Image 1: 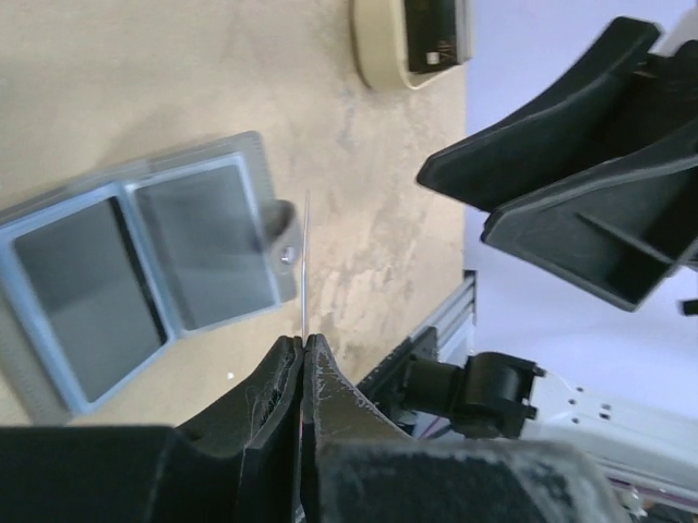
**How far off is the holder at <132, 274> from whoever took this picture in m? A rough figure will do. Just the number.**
0.23

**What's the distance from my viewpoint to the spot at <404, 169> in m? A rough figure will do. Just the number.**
0.54

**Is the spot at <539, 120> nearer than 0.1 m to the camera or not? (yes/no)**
no

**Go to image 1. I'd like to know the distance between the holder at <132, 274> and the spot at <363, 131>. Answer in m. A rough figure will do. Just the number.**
0.28

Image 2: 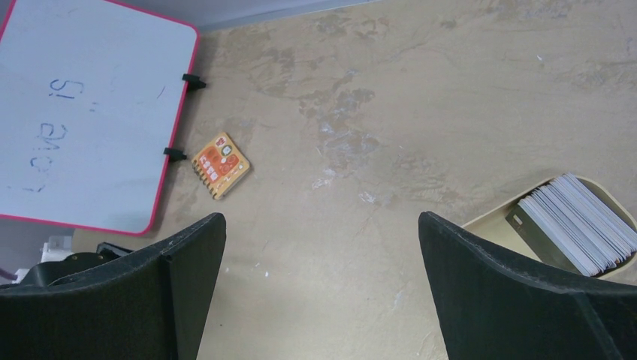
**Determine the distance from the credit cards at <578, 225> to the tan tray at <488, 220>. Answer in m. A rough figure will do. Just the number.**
0.09

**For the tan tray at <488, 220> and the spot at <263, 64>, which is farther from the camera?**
spot at <263, 64>

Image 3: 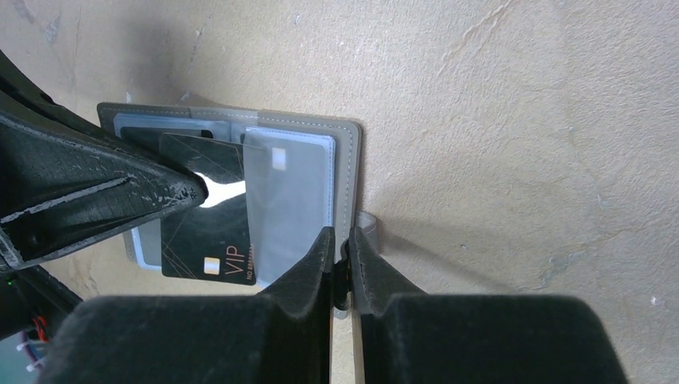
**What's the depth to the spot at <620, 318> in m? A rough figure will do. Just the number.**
0.13

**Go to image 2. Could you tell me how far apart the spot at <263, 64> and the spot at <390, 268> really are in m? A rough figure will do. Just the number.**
0.43

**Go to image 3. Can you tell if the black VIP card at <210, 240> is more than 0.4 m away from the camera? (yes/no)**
no

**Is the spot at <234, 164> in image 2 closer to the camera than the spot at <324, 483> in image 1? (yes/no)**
no

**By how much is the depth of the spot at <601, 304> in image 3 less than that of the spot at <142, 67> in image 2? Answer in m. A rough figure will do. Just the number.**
0.47

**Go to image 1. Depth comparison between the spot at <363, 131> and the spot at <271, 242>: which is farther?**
spot at <363, 131>

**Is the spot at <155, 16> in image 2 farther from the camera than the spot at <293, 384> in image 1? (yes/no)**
yes

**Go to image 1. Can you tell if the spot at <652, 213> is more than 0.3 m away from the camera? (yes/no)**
no

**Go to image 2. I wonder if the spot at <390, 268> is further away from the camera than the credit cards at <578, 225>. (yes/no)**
yes

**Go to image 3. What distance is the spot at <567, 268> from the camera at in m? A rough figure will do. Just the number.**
0.13

